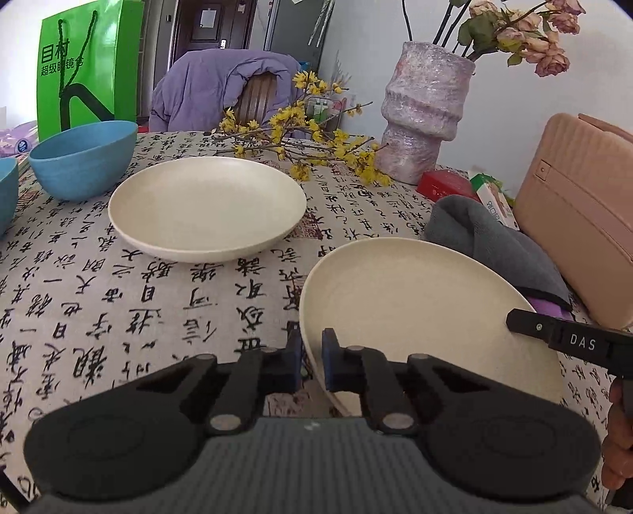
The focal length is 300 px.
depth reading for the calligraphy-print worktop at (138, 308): 18.0 centimeters.
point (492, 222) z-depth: 26.5 centimeters.
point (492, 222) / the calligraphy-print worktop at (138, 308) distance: 32.8 centimeters.
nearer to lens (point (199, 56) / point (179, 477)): Point (179, 477).
